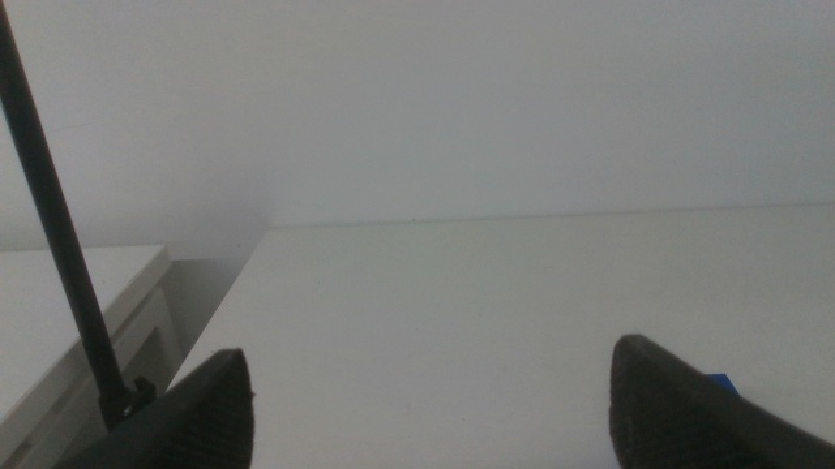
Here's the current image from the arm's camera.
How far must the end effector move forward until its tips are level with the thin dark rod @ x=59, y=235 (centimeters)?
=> 29.9
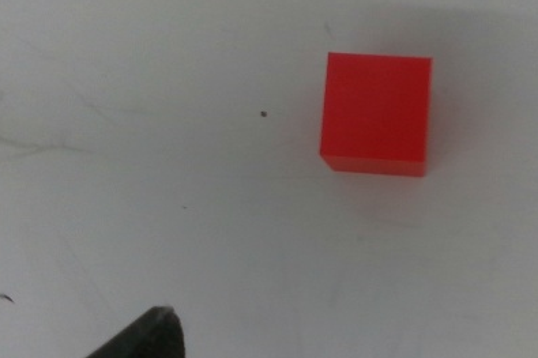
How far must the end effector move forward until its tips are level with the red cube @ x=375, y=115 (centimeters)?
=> 17.2
